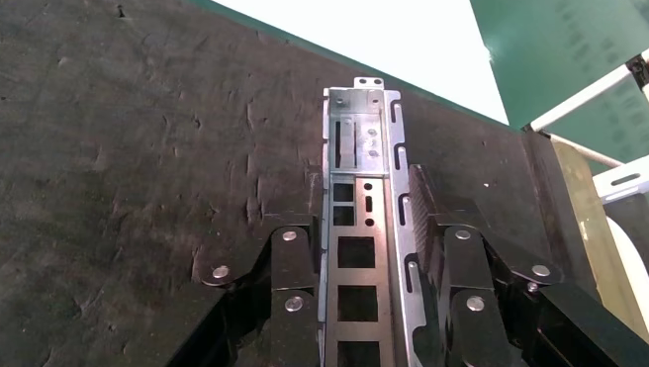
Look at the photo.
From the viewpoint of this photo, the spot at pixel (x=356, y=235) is 154 mm away.
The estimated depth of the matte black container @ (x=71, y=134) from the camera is 140 mm.
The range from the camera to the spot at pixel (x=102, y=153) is 143 mm.
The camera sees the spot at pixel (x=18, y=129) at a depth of 133 mm.
